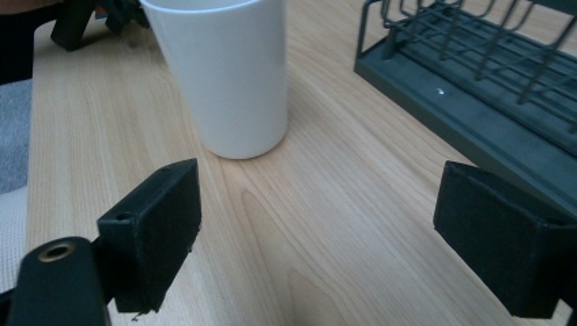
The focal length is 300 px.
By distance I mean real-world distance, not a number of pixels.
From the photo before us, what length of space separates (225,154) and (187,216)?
117 millimetres

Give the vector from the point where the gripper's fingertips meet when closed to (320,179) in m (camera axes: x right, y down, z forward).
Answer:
(0.012, 0.005, 0.078)

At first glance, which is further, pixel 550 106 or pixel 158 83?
pixel 158 83

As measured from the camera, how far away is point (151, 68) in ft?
0.943

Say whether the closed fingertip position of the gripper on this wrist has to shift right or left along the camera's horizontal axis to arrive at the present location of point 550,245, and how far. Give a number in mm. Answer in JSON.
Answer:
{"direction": "right", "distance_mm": 45}

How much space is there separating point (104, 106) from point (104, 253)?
234mm

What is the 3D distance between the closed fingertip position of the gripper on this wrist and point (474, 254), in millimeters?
56

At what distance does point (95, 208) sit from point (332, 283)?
151 mm

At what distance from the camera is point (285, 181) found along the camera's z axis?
0.190 meters

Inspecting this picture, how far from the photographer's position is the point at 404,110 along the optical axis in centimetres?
23.0

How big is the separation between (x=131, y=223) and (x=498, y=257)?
0.275ft

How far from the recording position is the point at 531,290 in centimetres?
6.3

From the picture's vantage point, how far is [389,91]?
237 millimetres

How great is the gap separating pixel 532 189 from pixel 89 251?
207 millimetres

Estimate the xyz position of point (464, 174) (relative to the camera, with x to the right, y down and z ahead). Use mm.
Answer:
(49, 3, 81)

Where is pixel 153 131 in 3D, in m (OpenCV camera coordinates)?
(-0.104, -0.024, 0.228)

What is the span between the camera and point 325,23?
33.1cm

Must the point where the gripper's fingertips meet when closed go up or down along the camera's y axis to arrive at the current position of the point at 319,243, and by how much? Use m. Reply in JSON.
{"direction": "down", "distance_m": 0.038}

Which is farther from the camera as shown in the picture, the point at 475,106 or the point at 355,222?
the point at 475,106

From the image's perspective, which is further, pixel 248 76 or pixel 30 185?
pixel 30 185

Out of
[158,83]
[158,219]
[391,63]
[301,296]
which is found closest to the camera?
[158,219]

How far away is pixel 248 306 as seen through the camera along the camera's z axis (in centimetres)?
14.3

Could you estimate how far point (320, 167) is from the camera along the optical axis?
0.197 m

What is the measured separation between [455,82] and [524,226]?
0.589 ft

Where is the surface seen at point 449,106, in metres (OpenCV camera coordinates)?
(0.113, -0.039, 0.206)

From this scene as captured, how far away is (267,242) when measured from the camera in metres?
0.164

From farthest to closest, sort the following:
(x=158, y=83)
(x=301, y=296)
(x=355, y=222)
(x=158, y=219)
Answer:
1. (x=158, y=83)
2. (x=355, y=222)
3. (x=301, y=296)
4. (x=158, y=219)
